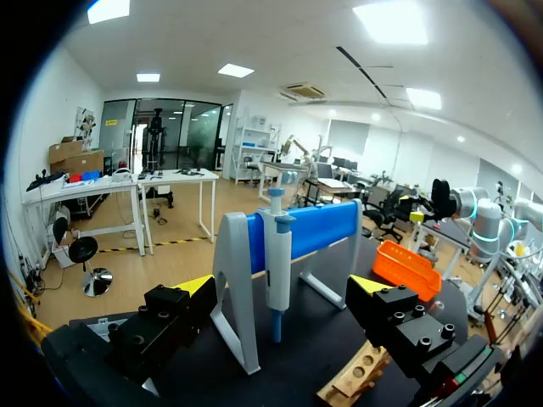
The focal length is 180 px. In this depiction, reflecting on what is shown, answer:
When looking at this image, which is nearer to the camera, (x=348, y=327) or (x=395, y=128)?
(x=348, y=327)

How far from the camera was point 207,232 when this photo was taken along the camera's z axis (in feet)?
6.499

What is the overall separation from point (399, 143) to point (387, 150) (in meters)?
0.451

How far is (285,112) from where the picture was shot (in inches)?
187.78

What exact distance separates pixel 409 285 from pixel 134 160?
19.653 ft

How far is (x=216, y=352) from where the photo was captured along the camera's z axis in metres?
0.245

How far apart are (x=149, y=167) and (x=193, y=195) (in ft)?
3.637

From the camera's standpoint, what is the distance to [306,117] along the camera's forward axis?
5.242 m

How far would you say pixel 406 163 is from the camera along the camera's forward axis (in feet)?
13.141

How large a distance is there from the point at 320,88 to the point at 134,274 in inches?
173.46

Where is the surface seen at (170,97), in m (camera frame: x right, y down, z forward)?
(-3.168, -3.314, 3.688)

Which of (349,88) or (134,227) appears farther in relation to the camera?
(349,88)

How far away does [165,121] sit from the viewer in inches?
157.01

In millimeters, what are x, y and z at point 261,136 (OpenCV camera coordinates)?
(-519, -2089, 4591)

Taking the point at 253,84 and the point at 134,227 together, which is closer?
the point at 134,227

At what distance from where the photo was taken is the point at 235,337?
0.910 ft

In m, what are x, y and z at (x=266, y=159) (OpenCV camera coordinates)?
(-0.393, -1.488, 4.925)

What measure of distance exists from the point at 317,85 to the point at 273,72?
0.957 meters

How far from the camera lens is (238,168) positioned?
14.282 ft

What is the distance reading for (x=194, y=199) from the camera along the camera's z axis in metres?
2.979

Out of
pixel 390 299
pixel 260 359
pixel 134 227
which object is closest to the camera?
pixel 390 299

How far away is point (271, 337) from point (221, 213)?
8.321ft

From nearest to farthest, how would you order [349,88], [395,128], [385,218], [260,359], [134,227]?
[260,359] < [134,227] < [385,218] < [349,88] < [395,128]
